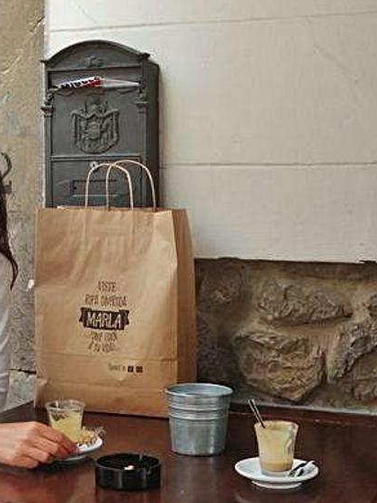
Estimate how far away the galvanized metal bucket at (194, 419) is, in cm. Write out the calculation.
Edges: (199, 382), (199, 456)
Actual size: about 12.7 cm
Size in pixels = 456 - 382 = 74 px
Focal length: about 1070 px
Depth = focal length * actual size / size in pixels = 1070 * 12.7 / 74 = 183.6 cm
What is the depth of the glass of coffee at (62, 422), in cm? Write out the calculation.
Edges: (73, 399), (73, 442)
Actual size: about 7.4 cm
Size in pixels = 442 - 399 = 43 px
Depth = focal length * actual size / size in pixels = 1070 * 7.4 / 43 = 184.1 cm
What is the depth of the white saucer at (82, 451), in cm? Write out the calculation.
Edges: (63, 461), (101, 437)
Actual size: about 7.5 cm
Size in pixels = sqrt((101 - 63)^2 + (461 - 437)^2) = 45 px
Depth = focal length * actual size / size in pixels = 1070 * 7.5 / 45 = 178.3 cm
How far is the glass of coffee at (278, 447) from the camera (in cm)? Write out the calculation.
Edges: (276, 419), (276, 474)
Actual size: about 8.5 cm
Size in pixels = 474 - 419 = 55 px
Depth = focal length * actual size / size in pixels = 1070 * 8.5 / 55 = 165.4 cm
